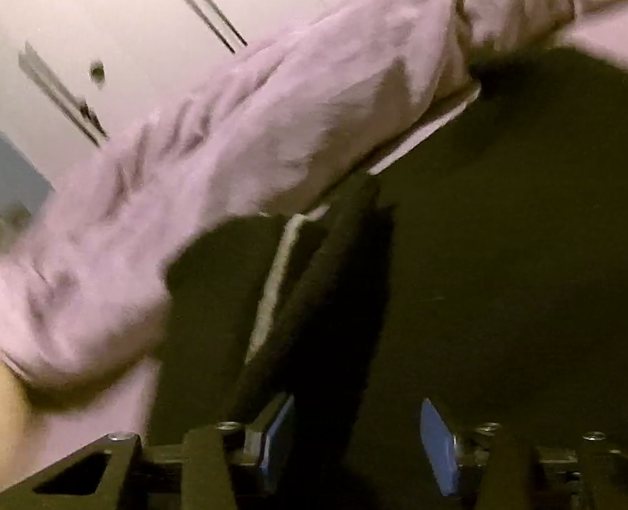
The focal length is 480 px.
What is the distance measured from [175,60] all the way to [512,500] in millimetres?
2159

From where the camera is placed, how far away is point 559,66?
25.1 cm

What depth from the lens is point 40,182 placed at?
2.180 metres

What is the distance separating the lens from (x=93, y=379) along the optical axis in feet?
1.947

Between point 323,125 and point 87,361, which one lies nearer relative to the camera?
point 323,125

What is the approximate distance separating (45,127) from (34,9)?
0.606m

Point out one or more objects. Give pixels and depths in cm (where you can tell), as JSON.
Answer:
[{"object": "garment", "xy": [573, 277]}, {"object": "duvet", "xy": [285, 129], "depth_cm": 44.2}]

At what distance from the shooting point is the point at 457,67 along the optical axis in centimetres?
42.4

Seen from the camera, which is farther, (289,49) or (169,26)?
(169,26)

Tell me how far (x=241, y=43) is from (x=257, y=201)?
1679 millimetres

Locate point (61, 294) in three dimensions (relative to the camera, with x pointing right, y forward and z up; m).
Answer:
(-0.330, 0.558, -0.045)

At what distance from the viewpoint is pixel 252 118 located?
0.458m

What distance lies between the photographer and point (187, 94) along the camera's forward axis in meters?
0.900

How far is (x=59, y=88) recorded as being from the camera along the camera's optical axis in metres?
1.964

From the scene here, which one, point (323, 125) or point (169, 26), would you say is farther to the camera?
point (169, 26)

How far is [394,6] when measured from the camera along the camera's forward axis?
1.397ft

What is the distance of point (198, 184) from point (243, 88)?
378 millimetres

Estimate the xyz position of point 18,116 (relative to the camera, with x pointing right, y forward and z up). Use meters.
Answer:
(-1.519, 2.028, 0.730)
